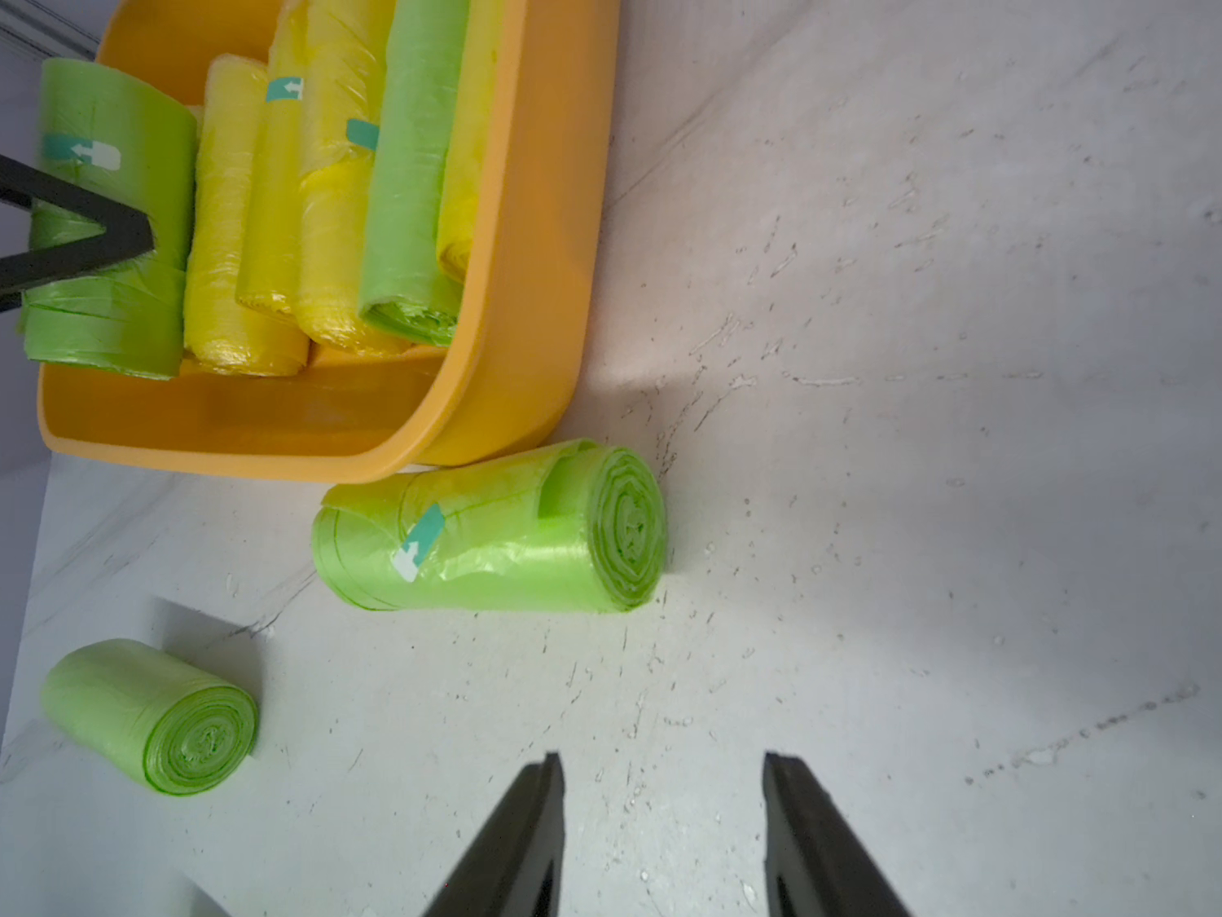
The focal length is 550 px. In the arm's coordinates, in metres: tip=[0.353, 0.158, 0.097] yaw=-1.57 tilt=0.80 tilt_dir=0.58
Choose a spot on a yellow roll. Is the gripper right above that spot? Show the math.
Yellow roll: pixel (239, 341)
Going straight down, the gripper lands at: (792, 706)
Offset right in the image ≈ -0.254 m
Offset up in the image ≈ 0.141 m
Image right, in the arm's axes = (cos(yaw), sin(yaw)) = (cos(-1.57), sin(-1.57)) = (0.001, -1.000)
Image up, in the arm's axes = (-sin(yaw), cos(yaw)) = (1.000, 0.001)
Move = offset right · image right + offset up · image up = -0.254 · (0.001, -1.000) + 0.141 · (1.000, 0.001) = (0.141, 0.254) m
Target = tip + move = (0.353, 0.158) + (0.141, 0.254) = (0.494, 0.412) m
Length of the move = √(0.141² + 0.254²) = 0.291 m
Lined up (within 0.02 m)? 0.291 ≥ 0.02, so no
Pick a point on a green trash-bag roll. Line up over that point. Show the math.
Green trash-bag roll: pixel (104, 320)
Going straight down, the gripper lands at: (792, 706)
Offset right in the image ≈ -0.279 m
Offset up in the image ≈ 0.139 m
Image right, in the arm's axes = (cos(yaw), sin(yaw)) = (cos(-1.57), sin(-1.57)) = (0.001, -1.000)
Image up, in the arm's axes = (-sin(yaw), cos(yaw)) = (1.000, 0.001)
Move = offset right · image right + offset up · image up = -0.279 · (0.001, -1.000) + 0.139 · (1.000, 0.001) = (0.139, 0.279) m
Target = tip + move = (0.353, 0.158) + (0.139, 0.279) = (0.492, 0.437) m
Length of the move = √(0.139² + 0.279²) = 0.312 m
Lined up already (within 0.02 m)? 0.312 ≥ 0.02, so no
